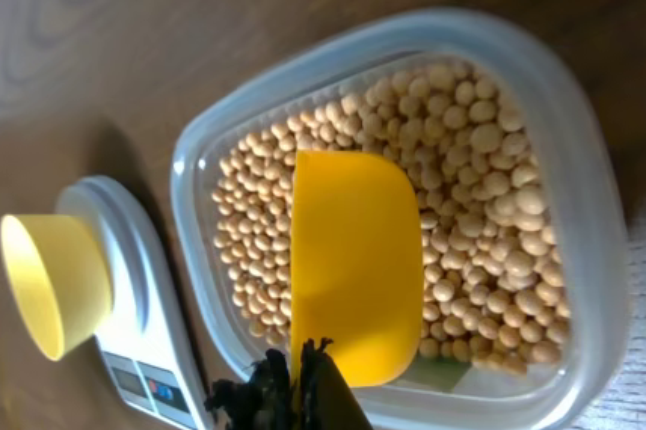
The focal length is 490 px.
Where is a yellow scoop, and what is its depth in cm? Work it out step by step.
Pixel: (356, 246)
Opposite edges: (356, 153), (356, 385)
Apparent size = 385 - 153 = 232 px
Actual size ≈ 5.8 cm
Distance = focal length × actual size / apparent size = 490 × 5.8 / 232 = 12.2 cm
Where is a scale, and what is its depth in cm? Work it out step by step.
Pixel: (142, 337)
Opposite edges: (93, 177), (169, 423)
Apparent size = √((169 - 93)² + (423 - 177)²) = 257 px
Actual size ≈ 22.0 cm
Distance = focal length × actual size / apparent size = 490 × 22.0 / 257 = 41.9 cm
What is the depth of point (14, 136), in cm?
58.5
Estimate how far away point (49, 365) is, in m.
0.73
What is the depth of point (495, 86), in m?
0.13
